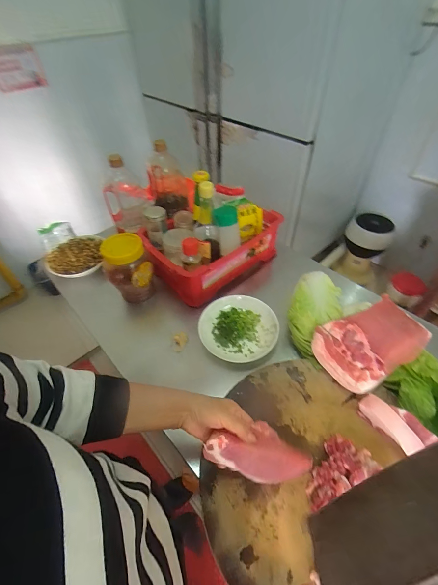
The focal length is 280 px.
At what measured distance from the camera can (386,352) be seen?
493 millimetres

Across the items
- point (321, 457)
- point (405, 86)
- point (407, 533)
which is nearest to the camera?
point (407, 533)

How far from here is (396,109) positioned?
147.2 cm

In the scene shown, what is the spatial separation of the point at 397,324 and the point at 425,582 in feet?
1.218

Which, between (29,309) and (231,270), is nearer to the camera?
(231,270)

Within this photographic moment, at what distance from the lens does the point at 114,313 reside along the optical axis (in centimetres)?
72.8

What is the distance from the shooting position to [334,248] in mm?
1864

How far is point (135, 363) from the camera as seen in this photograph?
63.7 cm

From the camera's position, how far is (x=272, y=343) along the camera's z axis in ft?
1.987

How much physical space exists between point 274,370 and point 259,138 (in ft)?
3.545

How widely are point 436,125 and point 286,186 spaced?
0.821 m

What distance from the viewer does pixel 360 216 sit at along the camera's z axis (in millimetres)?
1705

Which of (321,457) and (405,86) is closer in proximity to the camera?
(321,457)

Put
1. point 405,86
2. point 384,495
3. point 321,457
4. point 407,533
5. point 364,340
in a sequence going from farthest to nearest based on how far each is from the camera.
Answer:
point 405,86 > point 364,340 > point 321,457 > point 384,495 > point 407,533

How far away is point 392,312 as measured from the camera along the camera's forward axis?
510 millimetres

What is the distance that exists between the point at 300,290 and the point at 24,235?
1651 millimetres

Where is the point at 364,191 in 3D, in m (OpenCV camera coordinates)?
(0.957, -0.663, 1.826)

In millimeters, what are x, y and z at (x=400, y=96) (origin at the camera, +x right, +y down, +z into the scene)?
(921, -994, 1411)

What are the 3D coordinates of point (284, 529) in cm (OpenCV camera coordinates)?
(9.3, 33.7, 39.6)

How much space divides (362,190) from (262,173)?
0.843 metres

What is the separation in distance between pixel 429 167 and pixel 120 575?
201.4cm

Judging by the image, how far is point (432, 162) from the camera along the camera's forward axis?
4.943 ft
